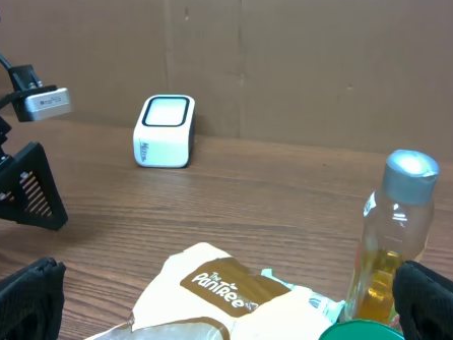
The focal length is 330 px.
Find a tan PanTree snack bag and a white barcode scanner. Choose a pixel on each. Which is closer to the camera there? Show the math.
Tan PanTree snack bag: at (231, 289), depth ≈ 24.9 cm
White barcode scanner: at (165, 131), depth ≈ 52.3 cm
Compare the depths: 24.9 < 52.3
Closer to the camera: tan PanTree snack bag
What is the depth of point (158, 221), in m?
0.413
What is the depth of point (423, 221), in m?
0.209
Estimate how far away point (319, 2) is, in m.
0.524
